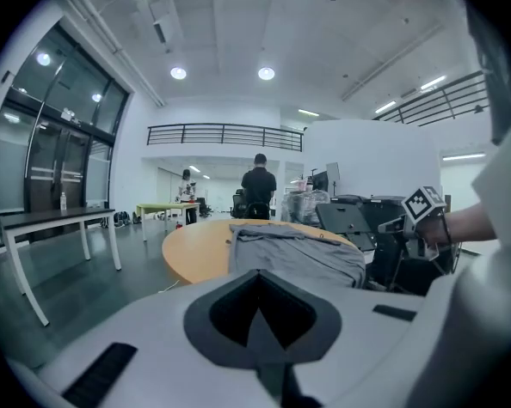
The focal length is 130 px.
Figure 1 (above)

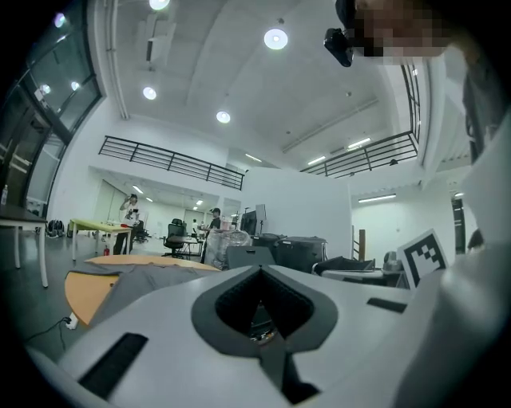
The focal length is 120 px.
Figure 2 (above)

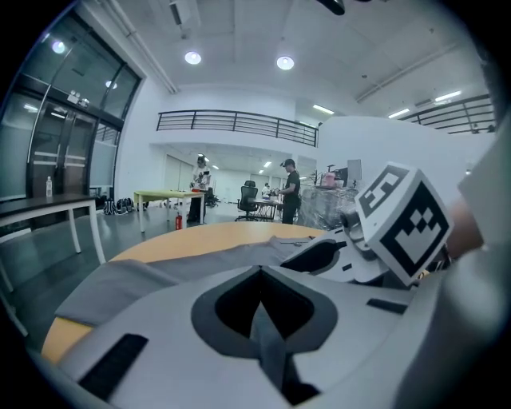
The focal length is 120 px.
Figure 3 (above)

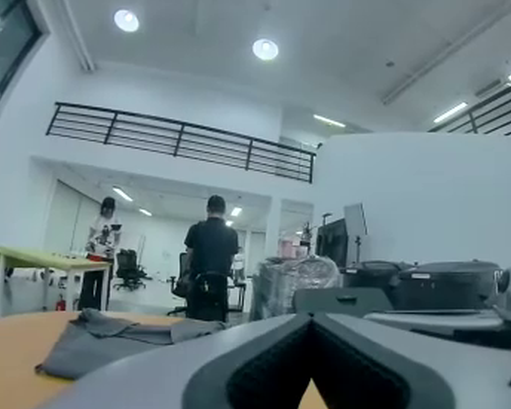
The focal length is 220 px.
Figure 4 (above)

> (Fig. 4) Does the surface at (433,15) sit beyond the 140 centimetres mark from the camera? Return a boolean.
True
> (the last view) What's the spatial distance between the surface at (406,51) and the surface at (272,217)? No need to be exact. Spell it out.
Five hundred twenty-five centimetres
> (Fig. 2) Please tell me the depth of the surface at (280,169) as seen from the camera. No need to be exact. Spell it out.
Three hundred thirty-three centimetres
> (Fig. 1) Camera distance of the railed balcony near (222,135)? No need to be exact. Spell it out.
Four hundred thirty-five centimetres
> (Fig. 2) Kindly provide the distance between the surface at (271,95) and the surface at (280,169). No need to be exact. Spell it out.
Three hundred thirty-five centimetres
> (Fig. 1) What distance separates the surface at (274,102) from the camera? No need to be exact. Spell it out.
Four hundred forty-eight centimetres
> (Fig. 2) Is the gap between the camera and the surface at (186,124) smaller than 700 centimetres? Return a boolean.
True
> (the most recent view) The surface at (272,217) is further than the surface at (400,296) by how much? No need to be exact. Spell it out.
Three hundred thirty-six centimetres
